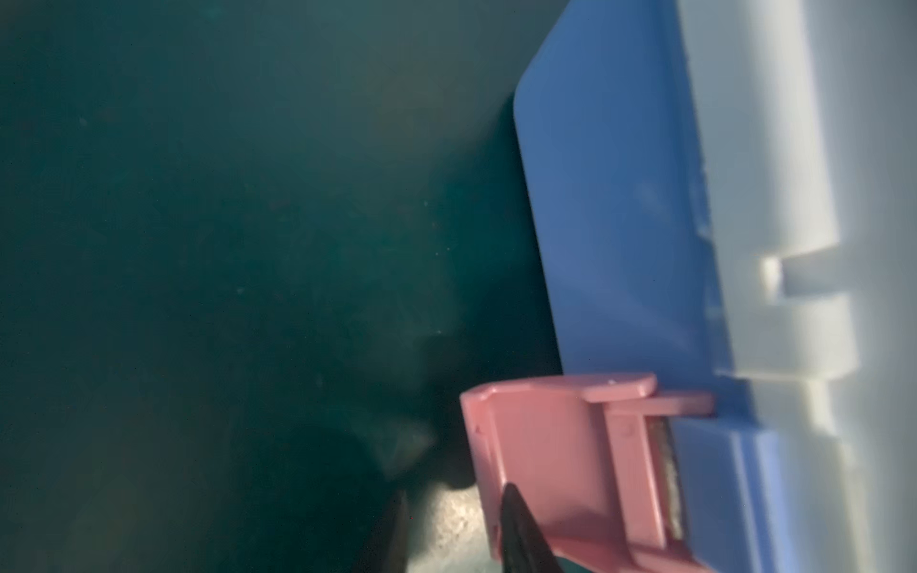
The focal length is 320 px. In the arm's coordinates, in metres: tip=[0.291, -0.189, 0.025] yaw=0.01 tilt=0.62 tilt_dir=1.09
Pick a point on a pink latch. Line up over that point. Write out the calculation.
Pink latch: at (559, 432)
Going straight down, the gripper lands at: (435, 469)
Error right in the picture ≈ 0.026 m
Error up in the picture ≈ 0.018 m
Picture right, in the arm's axes = (cos(yaw), sin(yaw)) = (cos(0.01), sin(0.01)) = (1.000, 0.010)
Picture up, in the arm's axes = (-sin(yaw), cos(yaw)) = (-0.010, 1.000)
Move = error right × picture right + error up × picture up = 0.026 × (1.000, 0.010) + 0.018 × (-0.010, 1.000) = (0.026, 0.018) m
New position = tip + move = (0.291, -0.189) + (0.026, 0.018) = (0.317, -0.171) m
Distance to move = √(0.026² + 0.018²) = 0.032 m
Already lined up (within 0.02 m)? 0.032 ≥ 0.02, so no
